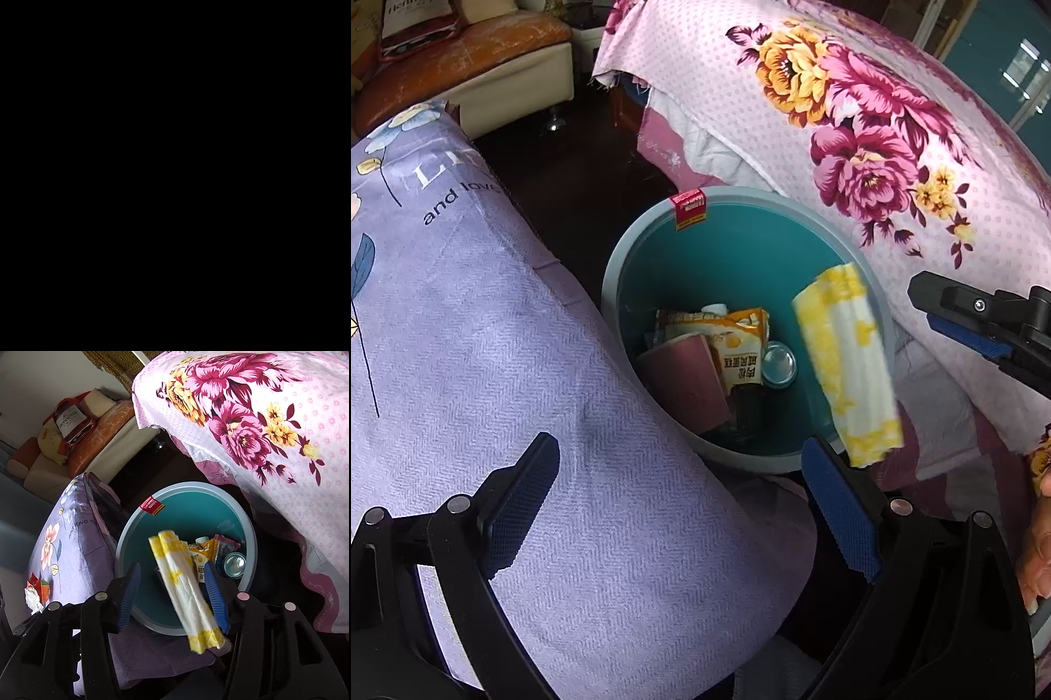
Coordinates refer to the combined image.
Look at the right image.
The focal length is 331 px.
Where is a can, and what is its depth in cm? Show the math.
Pixel: (779, 365)
Edge pixels: (779, 341), (779, 389)
Size in pixels = 389 − 341 = 48 px
Real size ≈ 5.7 cm
Distance from the camera = focal length × real size ÷ size in pixels = 331 × 5.7 ÷ 48 = 39.3 cm
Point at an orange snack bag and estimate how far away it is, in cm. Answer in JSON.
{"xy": [730, 344], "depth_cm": 33.3}
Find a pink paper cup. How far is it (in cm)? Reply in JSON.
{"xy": [685, 382], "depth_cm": 29.7}
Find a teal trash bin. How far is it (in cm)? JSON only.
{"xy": [741, 253], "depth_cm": 32.6}
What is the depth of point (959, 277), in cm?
23.4
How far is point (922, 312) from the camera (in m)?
0.284
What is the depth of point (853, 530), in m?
0.070
